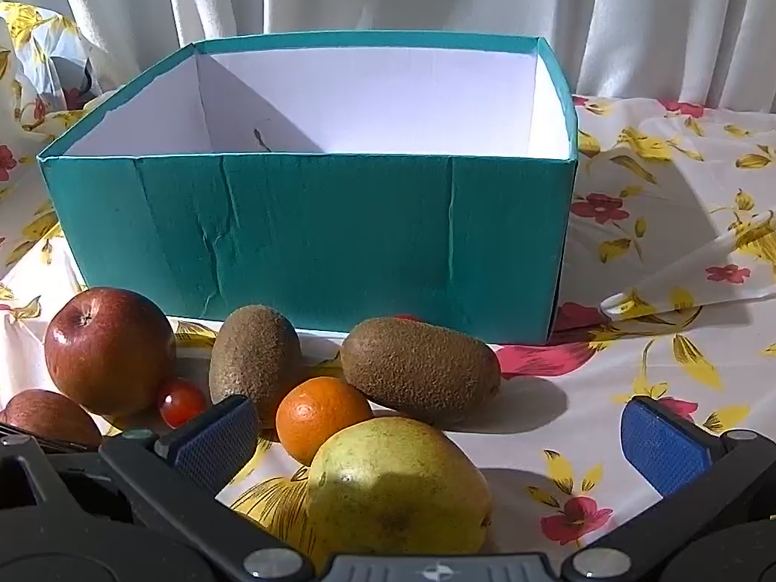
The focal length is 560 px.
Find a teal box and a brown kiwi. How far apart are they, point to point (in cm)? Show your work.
Teal box: pixel (337, 180), depth ≈ 24.2 cm
Brown kiwi: pixel (428, 372), depth ≈ 23.1 cm
Gap across the image ≈ 9.1 cm
Depth gap = 24.2 − 23.1 = 1.1 cm
Distance = √(gap across the image² + depth gap²) = √(9.1² + 1.1²) = 9.2 cm
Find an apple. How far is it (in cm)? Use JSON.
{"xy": [108, 345], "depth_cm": 22.4}
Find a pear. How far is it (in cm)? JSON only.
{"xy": [390, 483], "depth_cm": 17.3}
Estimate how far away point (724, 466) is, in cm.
7.6
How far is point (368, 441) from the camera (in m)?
0.185
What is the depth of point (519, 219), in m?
0.248
